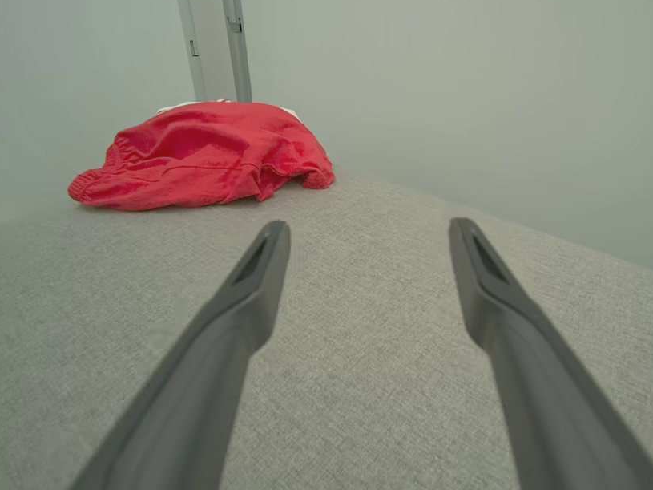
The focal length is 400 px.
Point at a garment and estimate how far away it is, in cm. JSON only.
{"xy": [203, 152], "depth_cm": 41.7}
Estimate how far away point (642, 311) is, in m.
0.28
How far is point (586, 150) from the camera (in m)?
0.58
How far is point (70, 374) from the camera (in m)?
0.23
